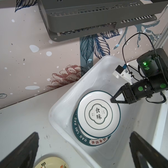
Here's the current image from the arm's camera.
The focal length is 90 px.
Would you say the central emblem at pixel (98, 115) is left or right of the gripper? right
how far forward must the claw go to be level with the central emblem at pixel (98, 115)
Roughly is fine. roughly 24 centimetres
